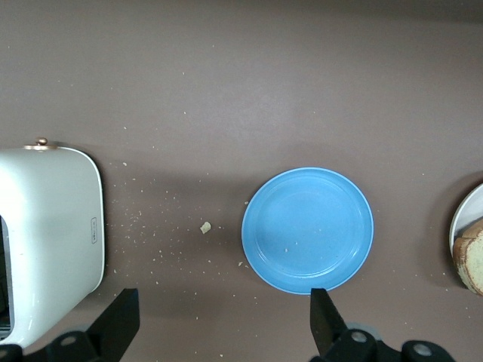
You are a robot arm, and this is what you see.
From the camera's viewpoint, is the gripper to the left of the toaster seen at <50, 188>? no
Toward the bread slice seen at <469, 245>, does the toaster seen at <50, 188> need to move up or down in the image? down
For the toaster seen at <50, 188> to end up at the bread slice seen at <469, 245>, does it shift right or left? right
